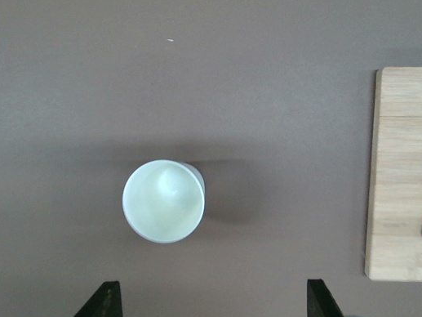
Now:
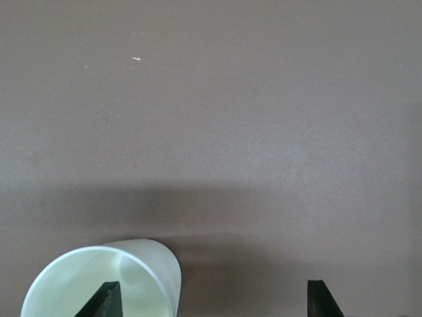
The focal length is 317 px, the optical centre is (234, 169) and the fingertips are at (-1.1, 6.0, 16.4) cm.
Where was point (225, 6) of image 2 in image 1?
[232, 0]
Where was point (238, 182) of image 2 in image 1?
[241, 125]
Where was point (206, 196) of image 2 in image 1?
[219, 135]
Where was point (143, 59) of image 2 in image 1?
[175, 40]
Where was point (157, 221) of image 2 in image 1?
[189, 151]
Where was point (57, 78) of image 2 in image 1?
[115, 54]
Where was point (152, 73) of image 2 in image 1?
[181, 51]
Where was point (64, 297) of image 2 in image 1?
[139, 195]
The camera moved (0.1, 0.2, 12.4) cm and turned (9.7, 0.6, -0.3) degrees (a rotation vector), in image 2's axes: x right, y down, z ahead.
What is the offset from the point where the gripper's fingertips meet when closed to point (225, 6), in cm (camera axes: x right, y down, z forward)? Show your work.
In image 1: (232, 0)
Lens distortion: small
Without the rotation = (232, 0) rotated by (-9.7, -0.6, 0.3) degrees = (230, 64)
Parallax in y = 64 - 6 = 58 px
Pixels from centre = 64 - 169 = -105 px
Depth = (focal length * move down - pixels from centre * move ahead) / parallax = (317 * 0.2 - (-105) * 12.4) / 58 = (63.4 - (-1302)) / 58 = 1365.4 / 58 = 23.5 cm
Right of the camera = (x - centre x) * depth / focal length = (225 - 234) * 23.5 / 317 = -0.7 cm
Down from the camera = (y - centre y) * depth / focal length = (6 - 169) * 23.5 / 317 = -12.1 cm
Offset = (right, down, depth) - fingertips = (-0.7, -12.1, 23.5) - (-1.1, 6.0, 16.4) = (0.4, -18.1, 7.1) cm
Is that point where the fingertips would close? no
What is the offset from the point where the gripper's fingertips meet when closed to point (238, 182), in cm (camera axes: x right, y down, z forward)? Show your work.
In image 1: (241, 125)
Lens distortion: small
Without the rotation = (241, 125) rotated by (-9.7, -0.6, 0.3) degrees = (238, 179)
Parallax in y = 179 - 182 = -3 px, too small to triangulate
Estimated depth: about 23.5 cm
Right of the camera = (x - centre x) * depth / focal length = (238 - 234) * 23.5 / 317 = 0.3 cm
Down from the camera = (y - centre y) * depth / focal length = (182 - 169) * 23.5 / 317 = 1.0 cm
Offset = (right, down, depth) - fingertips = (0.3, 1.0, 23.5) - (-1.1, 6.0, 16.4) = (1.4, -5.0, 7.1) cm
Is that point where the fingertips would close? no
